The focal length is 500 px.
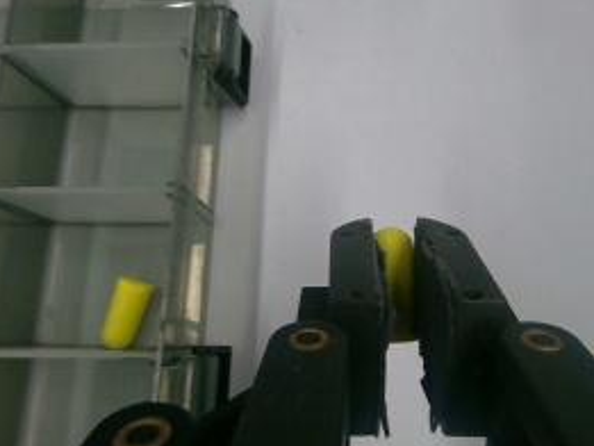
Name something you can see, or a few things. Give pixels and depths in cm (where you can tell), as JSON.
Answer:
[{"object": "white bench", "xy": [506, 105], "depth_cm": 18.9}, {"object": "small yellow earplug", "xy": [392, 283]}, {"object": "clear compartment organizer box", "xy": [39, 185]}]

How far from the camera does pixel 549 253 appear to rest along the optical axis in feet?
0.57

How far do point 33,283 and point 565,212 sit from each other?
0.20 m

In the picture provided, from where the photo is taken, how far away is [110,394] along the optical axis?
18.5 cm

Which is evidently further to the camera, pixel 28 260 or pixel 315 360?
pixel 28 260

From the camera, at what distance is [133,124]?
207 millimetres

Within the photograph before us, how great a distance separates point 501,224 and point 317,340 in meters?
0.13

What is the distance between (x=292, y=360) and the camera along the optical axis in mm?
65

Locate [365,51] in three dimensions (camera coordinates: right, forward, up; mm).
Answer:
(28, 202, 71)

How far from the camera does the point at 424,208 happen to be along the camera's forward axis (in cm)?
18.4

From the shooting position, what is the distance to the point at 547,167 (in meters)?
0.18

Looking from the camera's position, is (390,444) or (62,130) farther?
(62,130)

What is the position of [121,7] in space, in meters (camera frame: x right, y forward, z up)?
(-0.074, 0.220, 0.092)

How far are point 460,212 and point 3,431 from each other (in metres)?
0.18

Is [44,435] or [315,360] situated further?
[44,435]

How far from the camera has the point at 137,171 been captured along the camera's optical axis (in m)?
0.20

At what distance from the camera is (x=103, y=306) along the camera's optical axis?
192 millimetres

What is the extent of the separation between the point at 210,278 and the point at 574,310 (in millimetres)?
135
